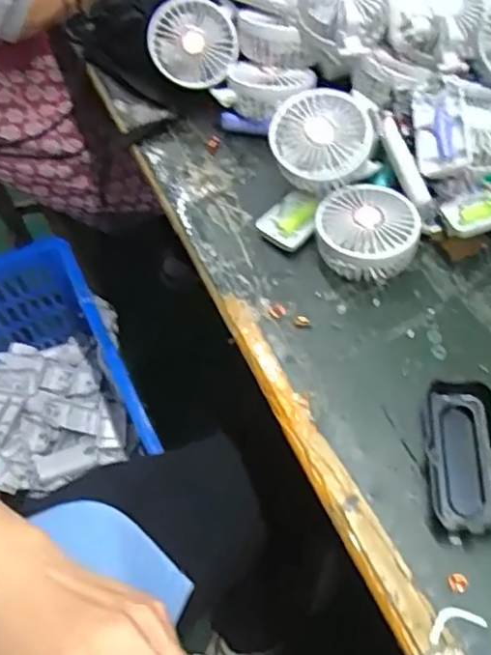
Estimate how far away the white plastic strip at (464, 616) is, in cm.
38.9
